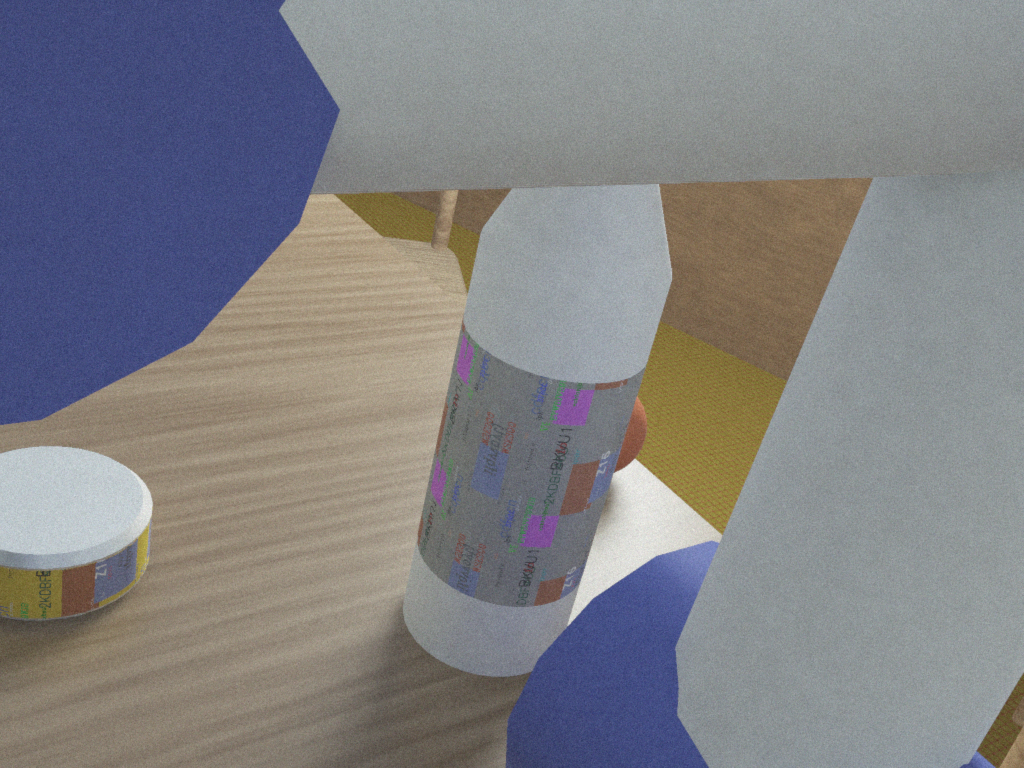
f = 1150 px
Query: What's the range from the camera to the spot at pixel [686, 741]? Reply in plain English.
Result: From the lens, the spot at pixel [686, 741] is about 0.304 m away.
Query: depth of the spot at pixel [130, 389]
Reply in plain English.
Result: The spot at pixel [130, 389] sits 0.638 m from the camera.
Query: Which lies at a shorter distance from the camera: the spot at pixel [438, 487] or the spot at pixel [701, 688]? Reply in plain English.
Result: Looking at the spot at pixel [438, 487] and the spot at pixel [701, 688], what sits nearer the lens is the spot at pixel [701, 688].
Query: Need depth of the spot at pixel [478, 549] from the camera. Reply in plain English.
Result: The distance between the camera and the spot at pixel [478, 549] comes out to 0.471 m.
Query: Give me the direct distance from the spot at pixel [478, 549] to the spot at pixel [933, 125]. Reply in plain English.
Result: Measured in 3D, the distance from the spot at pixel [478, 549] to the spot at pixel [933, 125] is 0.310 m.
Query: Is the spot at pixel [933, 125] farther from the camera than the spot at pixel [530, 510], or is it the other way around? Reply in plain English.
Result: Measured from the camera, the farther of the spot at pixel [933, 125] and the spot at pixel [530, 510] is the spot at pixel [530, 510].
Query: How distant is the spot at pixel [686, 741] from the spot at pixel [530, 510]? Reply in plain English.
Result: The direct distance between the spot at pixel [530, 510] and the spot at pixel [686, 741] works out to 0.165 m.
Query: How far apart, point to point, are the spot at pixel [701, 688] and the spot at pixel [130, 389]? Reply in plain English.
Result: As the crow flies, the spot at pixel [701, 688] to the spot at pixel [130, 389] is 0.434 m.
